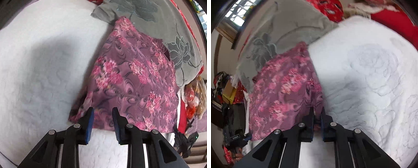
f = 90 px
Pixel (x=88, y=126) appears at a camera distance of 0.07 meters.
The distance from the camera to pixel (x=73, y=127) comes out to 0.07 meters.
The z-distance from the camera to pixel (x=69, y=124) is 0.10 meters.
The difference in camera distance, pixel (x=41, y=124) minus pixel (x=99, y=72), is -0.05 meters.
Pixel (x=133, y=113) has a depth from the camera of 0.14 meters.
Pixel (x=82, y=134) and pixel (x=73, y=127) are 0.01 meters apart.
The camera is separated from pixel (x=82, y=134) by 0.06 meters.
